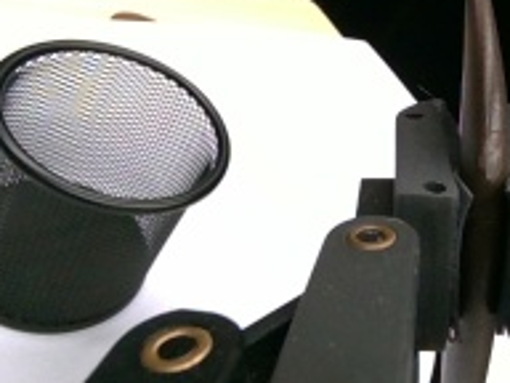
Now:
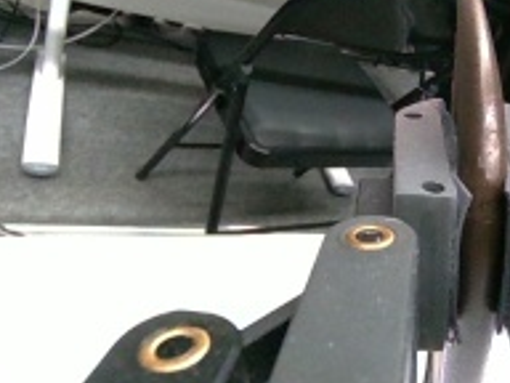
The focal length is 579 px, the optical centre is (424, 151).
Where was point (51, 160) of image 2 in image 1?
out of view
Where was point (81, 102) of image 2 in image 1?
out of view
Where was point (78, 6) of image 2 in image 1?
out of view
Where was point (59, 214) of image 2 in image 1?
out of view
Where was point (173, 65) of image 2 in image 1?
out of view
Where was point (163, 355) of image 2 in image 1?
on the gripper
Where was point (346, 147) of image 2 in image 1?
out of view
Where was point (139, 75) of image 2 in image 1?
out of view
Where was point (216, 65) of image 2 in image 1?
out of view
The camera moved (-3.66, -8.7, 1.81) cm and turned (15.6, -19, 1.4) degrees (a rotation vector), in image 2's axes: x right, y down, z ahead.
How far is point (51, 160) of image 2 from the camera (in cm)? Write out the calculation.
Same point in image 1: out of view, so can't triangulate
Depth: about 127.9 cm
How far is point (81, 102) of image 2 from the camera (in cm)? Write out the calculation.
Same point in image 1: out of view, so can't triangulate
Depth: about 153.7 cm
